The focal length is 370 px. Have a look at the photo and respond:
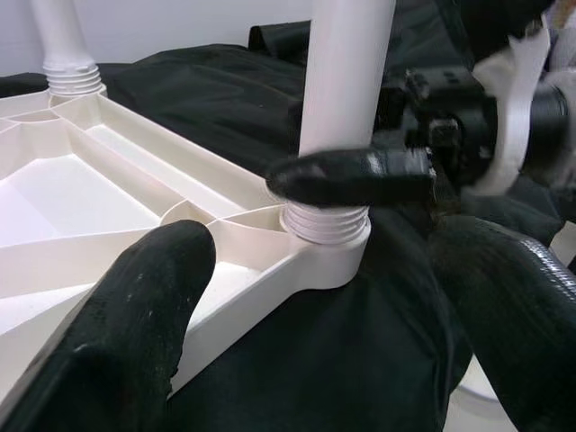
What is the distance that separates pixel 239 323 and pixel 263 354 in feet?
0.06

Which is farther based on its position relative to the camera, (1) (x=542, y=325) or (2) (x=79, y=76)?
(2) (x=79, y=76)

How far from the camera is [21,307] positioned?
17.5cm

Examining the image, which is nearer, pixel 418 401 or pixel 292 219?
pixel 418 401

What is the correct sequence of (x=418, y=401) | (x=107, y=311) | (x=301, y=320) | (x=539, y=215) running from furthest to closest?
(x=539, y=215)
(x=301, y=320)
(x=418, y=401)
(x=107, y=311)

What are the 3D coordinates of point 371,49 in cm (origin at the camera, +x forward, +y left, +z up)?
(16.0, -3.5, 7.5)

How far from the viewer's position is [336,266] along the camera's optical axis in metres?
0.21

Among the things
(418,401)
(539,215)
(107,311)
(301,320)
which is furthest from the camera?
(539,215)

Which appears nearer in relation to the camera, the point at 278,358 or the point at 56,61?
the point at 278,358

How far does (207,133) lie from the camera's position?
34.0 cm

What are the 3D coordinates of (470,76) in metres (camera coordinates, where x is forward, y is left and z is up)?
(0.173, -0.086, 0.069)

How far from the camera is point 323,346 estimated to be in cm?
18.2

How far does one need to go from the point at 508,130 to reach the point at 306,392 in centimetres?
15.0

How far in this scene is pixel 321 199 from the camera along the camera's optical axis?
171 millimetres

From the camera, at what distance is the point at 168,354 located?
7.0 cm

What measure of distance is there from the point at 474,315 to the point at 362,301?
0.13 meters

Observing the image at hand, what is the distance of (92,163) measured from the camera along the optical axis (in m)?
0.28

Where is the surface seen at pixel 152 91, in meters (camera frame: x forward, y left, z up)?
(0.403, 0.156, 0.142)

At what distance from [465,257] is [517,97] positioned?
0.11 m

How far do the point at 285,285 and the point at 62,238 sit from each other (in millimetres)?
115

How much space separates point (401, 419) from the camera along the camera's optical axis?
15.6cm

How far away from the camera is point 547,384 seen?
0.201ft

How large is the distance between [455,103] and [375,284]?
0.367ft
